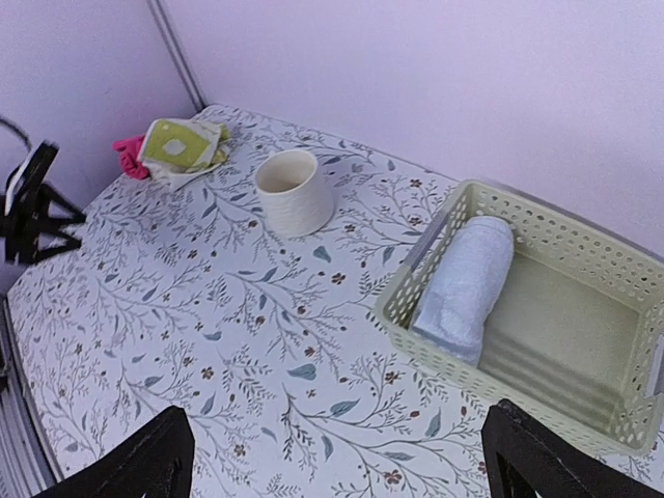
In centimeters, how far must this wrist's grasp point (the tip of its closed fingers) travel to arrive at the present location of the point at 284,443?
28.4

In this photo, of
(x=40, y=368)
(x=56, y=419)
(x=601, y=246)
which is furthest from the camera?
(x=40, y=368)

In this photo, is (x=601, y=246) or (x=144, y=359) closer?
(x=601, y=246)

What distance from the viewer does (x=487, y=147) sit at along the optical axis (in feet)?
1.398

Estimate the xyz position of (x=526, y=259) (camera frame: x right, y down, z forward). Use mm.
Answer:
(242, 17, 400)

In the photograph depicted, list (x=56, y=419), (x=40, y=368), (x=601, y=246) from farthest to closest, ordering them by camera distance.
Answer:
(x=40, y=368) > (x=56, y=419) > (x=601, y=246)

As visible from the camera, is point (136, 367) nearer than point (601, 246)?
No

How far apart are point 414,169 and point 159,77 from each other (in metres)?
0.667

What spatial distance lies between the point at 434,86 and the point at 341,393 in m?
0.385

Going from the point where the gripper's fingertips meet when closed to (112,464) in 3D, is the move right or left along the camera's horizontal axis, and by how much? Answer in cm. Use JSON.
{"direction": "left", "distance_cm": 5.1}

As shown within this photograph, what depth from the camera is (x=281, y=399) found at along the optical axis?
358 mm

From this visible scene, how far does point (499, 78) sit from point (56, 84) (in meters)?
0.828

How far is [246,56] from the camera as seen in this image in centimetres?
60.7

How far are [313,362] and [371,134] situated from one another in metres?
0.370

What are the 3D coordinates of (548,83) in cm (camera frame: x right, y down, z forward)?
(23.0, -17.5, 30.3)

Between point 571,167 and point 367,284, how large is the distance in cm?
29.1

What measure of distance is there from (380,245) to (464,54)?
0.861 ft

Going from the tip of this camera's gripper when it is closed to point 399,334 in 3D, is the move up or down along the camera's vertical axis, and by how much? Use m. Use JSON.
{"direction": "down", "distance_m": 0.026}

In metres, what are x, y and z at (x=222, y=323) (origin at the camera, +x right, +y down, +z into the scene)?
(-0.142, 0.098, 0.430)

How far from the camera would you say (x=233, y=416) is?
0.353 metres

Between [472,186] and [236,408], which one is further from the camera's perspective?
[472,186]

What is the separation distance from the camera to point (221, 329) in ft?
1.397

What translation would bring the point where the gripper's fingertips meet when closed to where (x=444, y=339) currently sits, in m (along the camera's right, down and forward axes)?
(0.098, 0.031, 0.207)

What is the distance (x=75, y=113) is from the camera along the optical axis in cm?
61.0

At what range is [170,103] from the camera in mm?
796

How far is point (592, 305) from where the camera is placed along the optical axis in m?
0.342

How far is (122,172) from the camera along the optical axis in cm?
75.8
